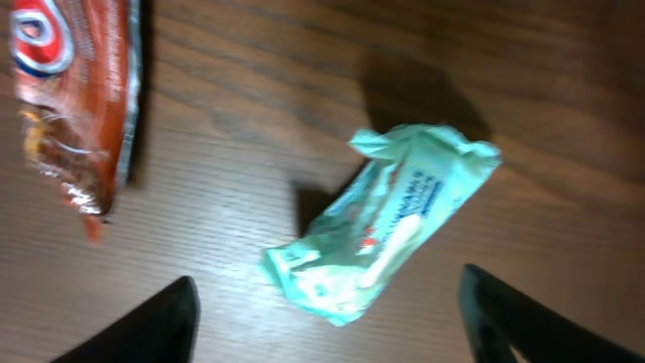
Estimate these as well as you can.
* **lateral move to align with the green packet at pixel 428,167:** Right 5cm.
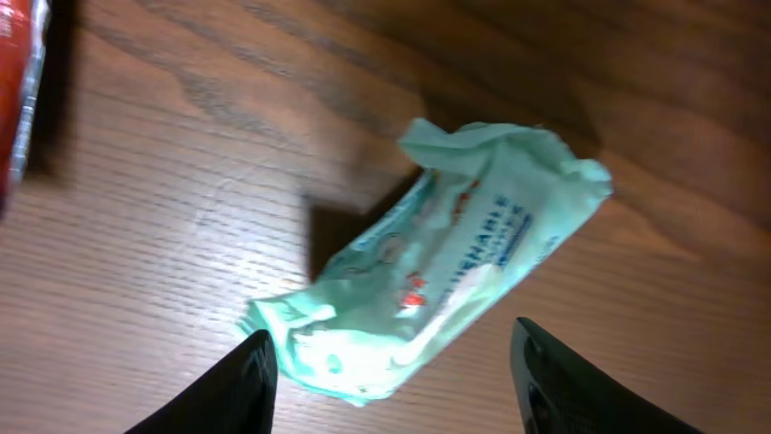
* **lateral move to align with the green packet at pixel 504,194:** Right 3cm.
